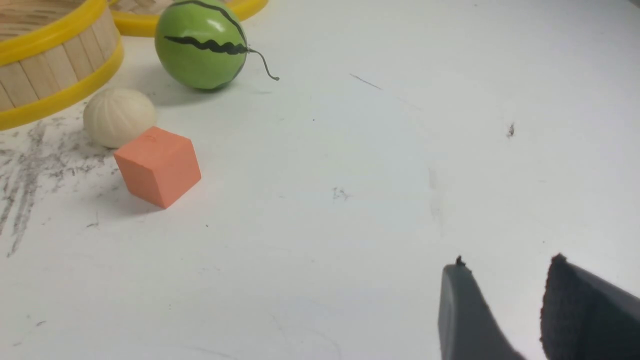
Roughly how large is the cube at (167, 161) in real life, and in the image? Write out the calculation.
Real span ≈ 5.4 cm
Edges: (127, 188), (192, 145)
Span in the image = √((192 − 127)² + (188 − 145)²) = 78 px
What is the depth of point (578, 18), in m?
0.487
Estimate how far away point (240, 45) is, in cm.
38.0
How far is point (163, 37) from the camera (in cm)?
36.5
